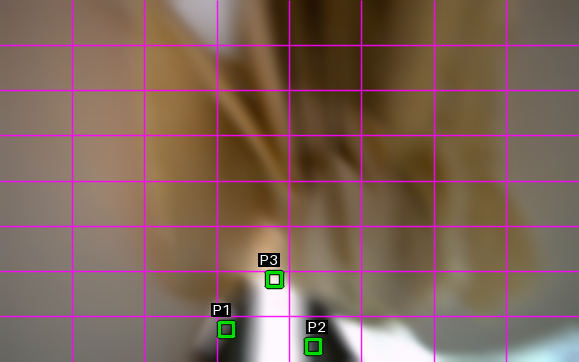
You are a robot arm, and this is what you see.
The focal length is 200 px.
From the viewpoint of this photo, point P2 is 7 cm away.
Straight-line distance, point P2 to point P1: 3 cm.
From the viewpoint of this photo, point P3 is 13 cm away.
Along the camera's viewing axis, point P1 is 7 cm out.
